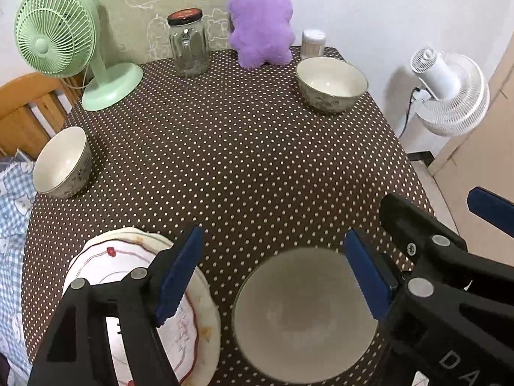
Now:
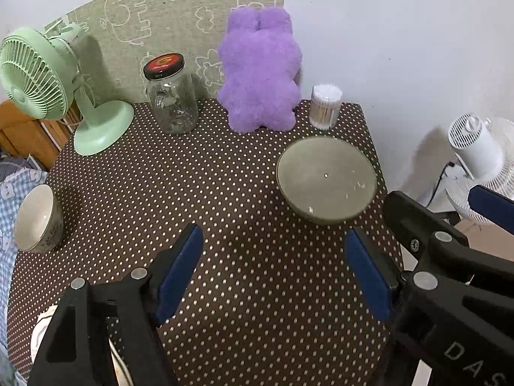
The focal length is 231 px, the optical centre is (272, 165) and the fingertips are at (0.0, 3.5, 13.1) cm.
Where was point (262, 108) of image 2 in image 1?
[268, 45]
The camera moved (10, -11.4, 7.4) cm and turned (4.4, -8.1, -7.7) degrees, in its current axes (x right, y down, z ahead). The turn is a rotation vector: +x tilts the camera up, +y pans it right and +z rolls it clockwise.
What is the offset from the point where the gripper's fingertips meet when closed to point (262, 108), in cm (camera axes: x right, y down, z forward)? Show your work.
In image 1: (268, 45)
Lens distortion: large, but it has little effect on this depth
With the camera's turn undone = (268, 45) rotated by (-4.4, 8.1, 7.7) degrees = (315, 68)
Disparity in x = 315 − 262 = 53 px
Pixels from centre = 315 − 272 = 43 px
Depth = (focal length × move right − pixels from centre × move ahead) ÷ disparity = (231 × 10 − 43 × 7.4) ÷ 53 = (2310 − 318.2) ÷ 53 = 1991.8 ÷ 53 = 37.6 cm
Right of the camera = (x − centre x) × depth ÷ focal length = (262 − 272) × 37.6 ÷ 231 = -1.6 cm
Down from the camera = (y − centre y) × depth ÷ focal length = (108 − 165) × 37.6 ÷ 231 = -9.3 cm
From the fingertips = (right, down, depth) − fingertips = (-1.6, -9.3, 37.6) − (0.0, 3.5, 13.1) = (-1.6, -12.8, 24.5) cm
Between the fingers? no
